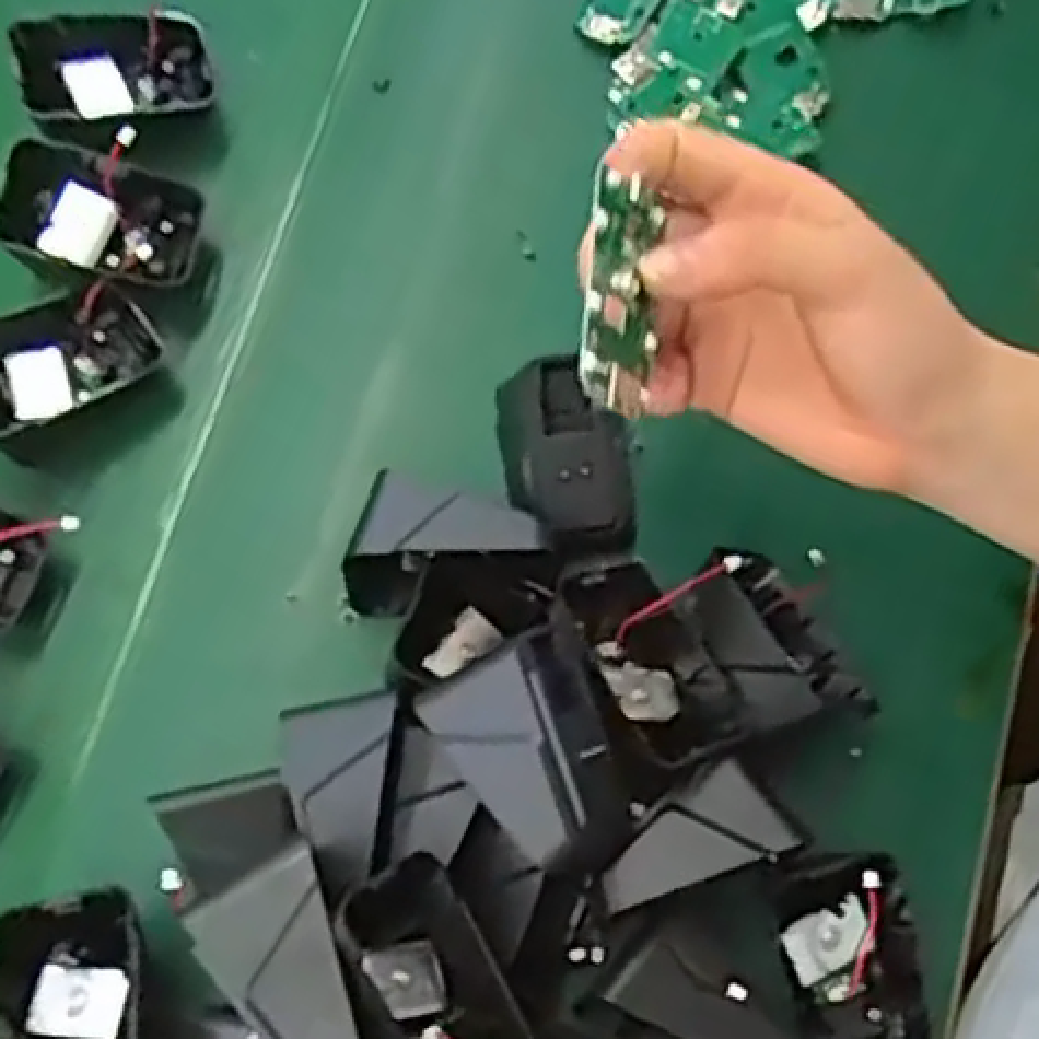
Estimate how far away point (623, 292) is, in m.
0.319
